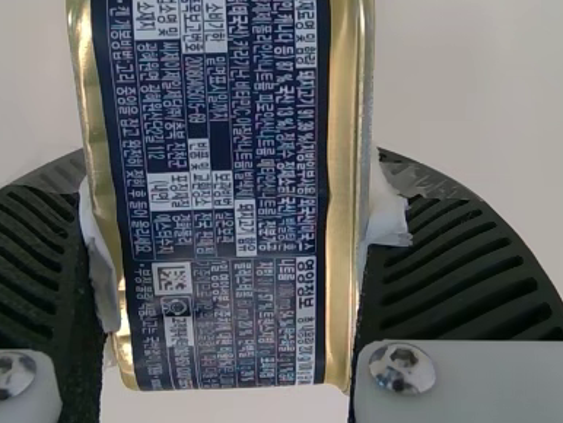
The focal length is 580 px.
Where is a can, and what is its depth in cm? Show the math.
Pixel: (223, 57)
Edge pixels: (89, 179), (369, 154)
Span in the image = sqrt((369 - 89)^2 + (179 - 154)^2) = 281 px
Real span: about 4.5 cm
Distance from the camera = focal length * real span / span in the image = 580 * 4.5 / 281 = 9.3 cm
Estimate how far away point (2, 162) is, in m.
0.202
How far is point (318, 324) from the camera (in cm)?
10.0
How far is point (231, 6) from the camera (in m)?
0.085
